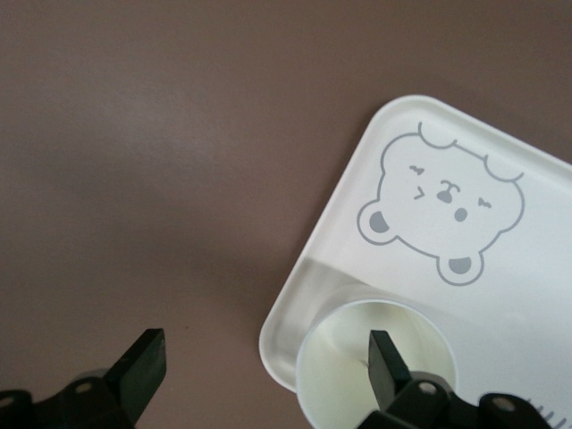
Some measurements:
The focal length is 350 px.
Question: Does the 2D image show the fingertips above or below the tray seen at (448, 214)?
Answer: below

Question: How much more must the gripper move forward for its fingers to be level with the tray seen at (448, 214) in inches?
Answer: 3.2

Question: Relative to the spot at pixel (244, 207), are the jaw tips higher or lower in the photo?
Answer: lower

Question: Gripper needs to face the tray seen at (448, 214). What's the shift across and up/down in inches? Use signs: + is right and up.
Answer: [4.7, 2.3]

